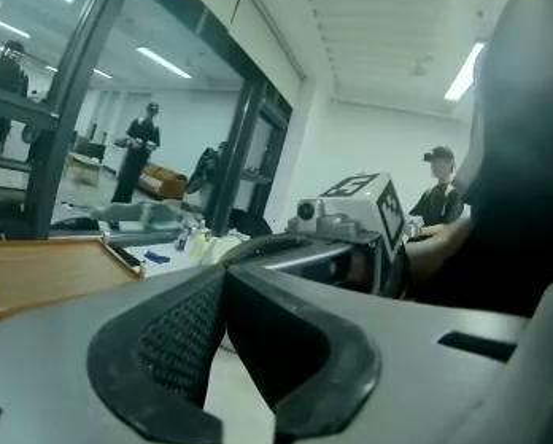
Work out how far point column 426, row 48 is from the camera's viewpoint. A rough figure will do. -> Around 2.1 m.
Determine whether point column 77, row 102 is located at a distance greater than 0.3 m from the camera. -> Yes.
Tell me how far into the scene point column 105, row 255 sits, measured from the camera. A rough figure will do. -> Around 0.7 m.
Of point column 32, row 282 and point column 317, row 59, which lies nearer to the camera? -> Point column 32, row 282.
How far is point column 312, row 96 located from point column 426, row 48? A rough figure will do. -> Around 1.5 m.
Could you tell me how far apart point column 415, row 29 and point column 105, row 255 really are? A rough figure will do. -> Around 3.0 m.
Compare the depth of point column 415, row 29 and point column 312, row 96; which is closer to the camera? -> Point column 415, row 29.
